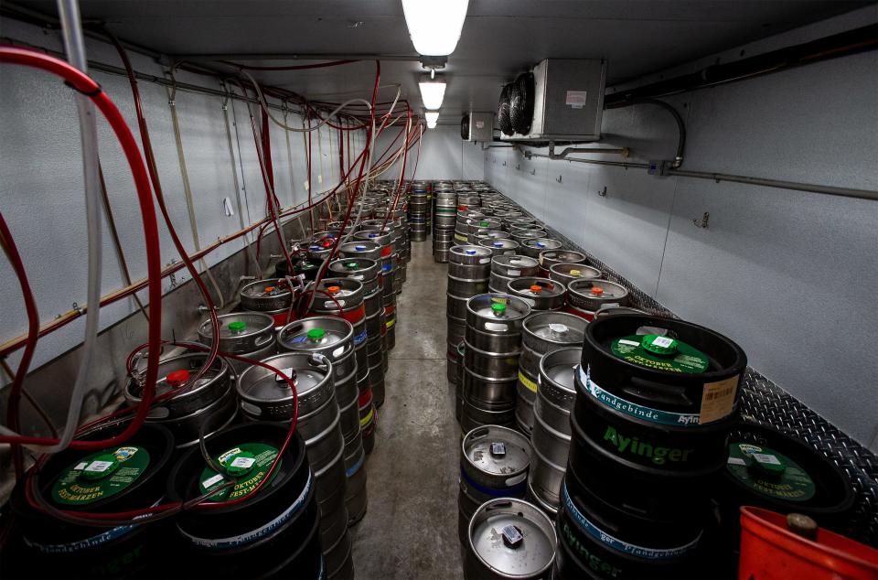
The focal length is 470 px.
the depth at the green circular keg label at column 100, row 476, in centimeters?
roughly 110.7 centimeters
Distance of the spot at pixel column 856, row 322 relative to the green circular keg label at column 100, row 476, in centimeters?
roughly 203.7 centimeters
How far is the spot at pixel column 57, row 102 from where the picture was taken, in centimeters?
roughly 145.5 centimeters
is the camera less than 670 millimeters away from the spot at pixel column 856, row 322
no
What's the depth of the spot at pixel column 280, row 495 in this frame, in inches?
roughly 44.0 inches
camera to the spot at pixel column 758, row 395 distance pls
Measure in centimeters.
roughly 159.2 centimeters
